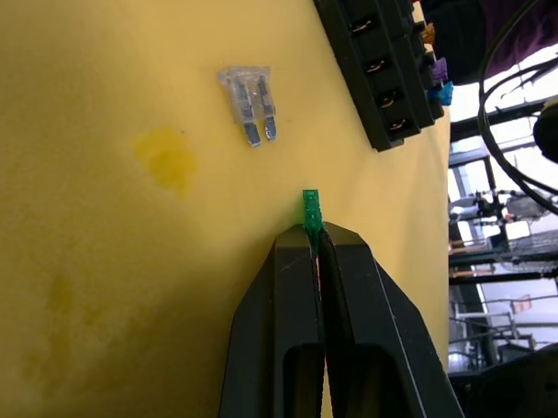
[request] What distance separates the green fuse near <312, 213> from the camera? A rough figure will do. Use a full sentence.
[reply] In camera coordinates, the green fuse near <312, 213> has a depth of 10 cm.
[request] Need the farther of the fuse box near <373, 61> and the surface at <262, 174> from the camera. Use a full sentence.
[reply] From the camera's viewpoint, the farther of the fuse box near <373, 61> and the surface at <262, 174> is the fuse box near <373, 61>.
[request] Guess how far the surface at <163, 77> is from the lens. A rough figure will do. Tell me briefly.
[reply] The surface at <163, 77> is at a depth of 8 cm.
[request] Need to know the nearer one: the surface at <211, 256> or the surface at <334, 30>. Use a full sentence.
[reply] Comparing the surface at <211, 256> and the surface at <334, 30>, the smaller distance from the camera belongs to the surface at <211, 256>.
